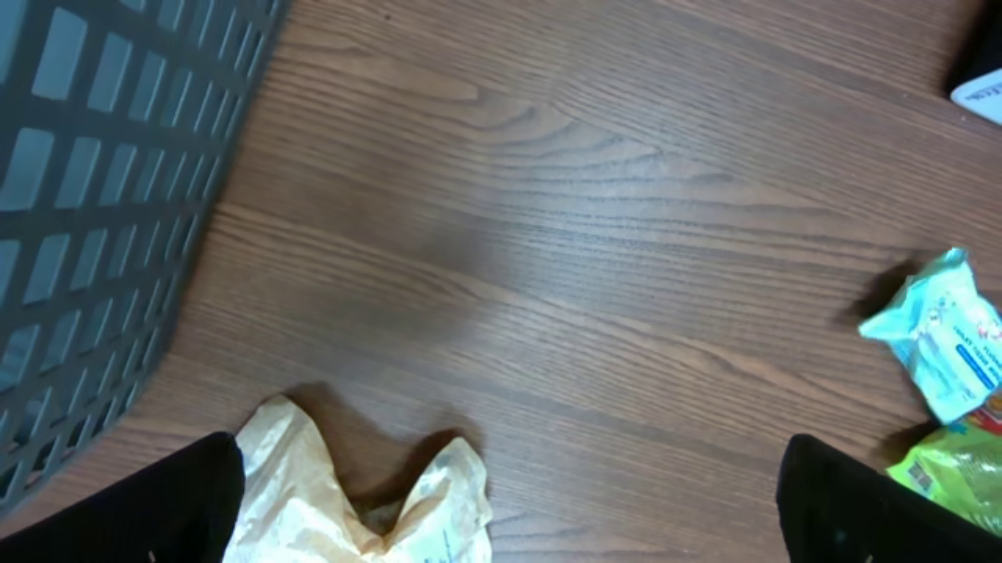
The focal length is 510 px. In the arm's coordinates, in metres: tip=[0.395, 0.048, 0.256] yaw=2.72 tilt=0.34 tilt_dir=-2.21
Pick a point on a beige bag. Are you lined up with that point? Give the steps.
Beige bag: at (298, 523)
Spot straight below the gripper: (474, 284)
Error right in the image ~ -0.108 m
Error up in the image ~ -0.143 m
Image right, in the arm's axes = (cos(yaw), sin(yaw)) = (cos(2.72), sin(2.72)) = (-0.912, 0.409)
Image up, in the arm's axes = (-sin(yaw), cos(yaw)) = (-0.409, -0.912)
Move = error right * image right + error up * image up = -0.108 * (-0.912, 0.409) + (-0.143) * (-0.409, -0.912) = (0.157, 0.086) m
Target = tip + move = (0.395, 0.048) + (0.157, 0.086) = (0.552, 0.134) m
Length of the move = sqrt(0.157**2 + 0.086**2) = 0.179 m
Lined up (within 0.02 m)? 0.179 >= 0.02, so no
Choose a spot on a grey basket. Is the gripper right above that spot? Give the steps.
Grey basket: at (130, 72)
Spot straight below the gripper: (474, 284)
Error right in the image ~ -0.129 m
Error up in the image ~ 0.097 m
Image right, in the arm's axes = (cos(yaw), sin(yaw)) = (cos(2.72), sin(2.72)) = (-0.912, 0.409)
Image up, in the arm's axes = (-sin(yaw), cos(yaw)) = (-0.409, -0.912)
Move = error right * image right + error up * image up = -0.129 * (-0.912, 0.409) + 0.097 * (-0.409, -0.912) = (0.078, -0.141) m
Target = tip + move = (0.395, 0.048) + (0.078, -0.141) = (0.473, -0.093) m
Length of the move = sqrt(0.078**2 + (-0.141)**2) = 0.161 m
Lined up (within 0.02 m)? 0.161 >= 0.02, so no
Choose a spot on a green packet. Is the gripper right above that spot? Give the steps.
Green packet: at (947, 469)
Spot straight below the gripper: (474, 284)
Error right in the image ~ 0.349 m
Error up in the image ~ -0.133 m
Image right, in the arm's axes = (cos(yaw), sin(yaw)) = (cos(2.72), sin(2.72)) = (-0.912, 0.409)
Image up, in the arm's axes = (-sin(yaw), cos(yaw)) = (-0.409, -0.912)
Move = error right * image right + error up * image up = 0.349 * (-0.912, 0.409) + (-0.133) * (-0.409, -0.912) = (-0.264, 0.264) m
Target = tip + move = (0.395, 0.048) + (-0.264, 0.264) = (0.131, 0.312) m
Length of the move = sqrt((-0.264)**2 + 0.264**2) = 0.373 m
Lined up (within 0.02 m)? 0.373 >= 0.02, so no
